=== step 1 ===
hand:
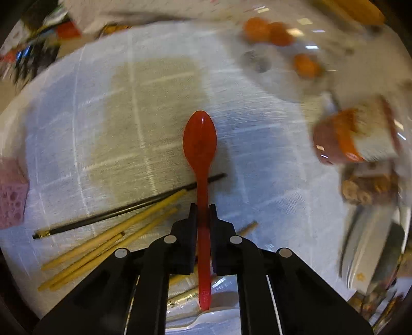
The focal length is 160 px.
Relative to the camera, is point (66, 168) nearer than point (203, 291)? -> No
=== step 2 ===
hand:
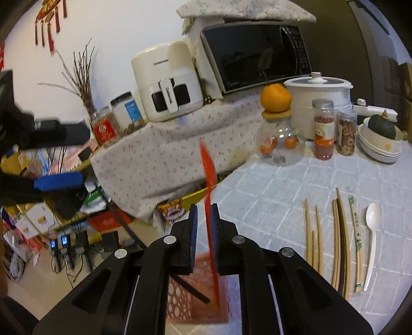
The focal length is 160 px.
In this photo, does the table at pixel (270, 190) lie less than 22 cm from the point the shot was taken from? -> No
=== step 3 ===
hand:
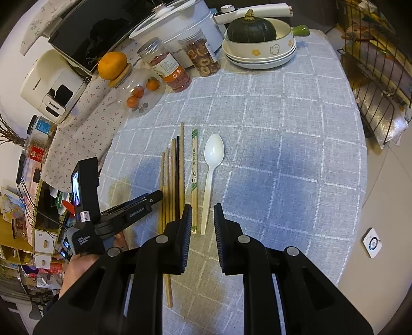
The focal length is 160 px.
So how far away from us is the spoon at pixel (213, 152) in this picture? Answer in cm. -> 25.8 cm
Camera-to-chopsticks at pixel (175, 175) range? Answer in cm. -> 28.7 cm
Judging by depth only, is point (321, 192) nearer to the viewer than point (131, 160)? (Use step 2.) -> Yes
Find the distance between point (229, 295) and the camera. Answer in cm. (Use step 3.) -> 18.2 cm
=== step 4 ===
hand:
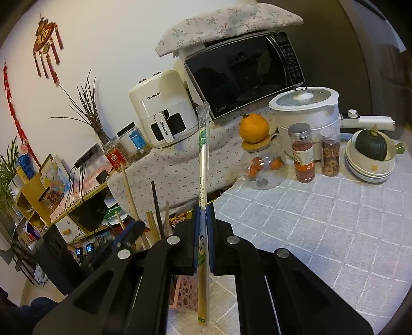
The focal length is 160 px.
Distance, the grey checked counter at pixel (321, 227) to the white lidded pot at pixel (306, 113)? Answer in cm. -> 26.6 cm
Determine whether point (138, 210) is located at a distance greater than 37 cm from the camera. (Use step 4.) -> Yes
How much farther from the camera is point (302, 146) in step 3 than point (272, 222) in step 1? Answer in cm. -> 6.3 cm
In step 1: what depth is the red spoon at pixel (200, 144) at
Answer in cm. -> 12.6 cm
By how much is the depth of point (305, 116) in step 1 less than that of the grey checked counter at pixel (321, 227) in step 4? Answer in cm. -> 9.2 cm
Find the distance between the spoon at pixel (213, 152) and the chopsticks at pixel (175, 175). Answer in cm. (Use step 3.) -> 8.3 cm
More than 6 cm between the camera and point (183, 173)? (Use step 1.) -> Yes
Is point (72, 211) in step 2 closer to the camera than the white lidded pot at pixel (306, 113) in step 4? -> No
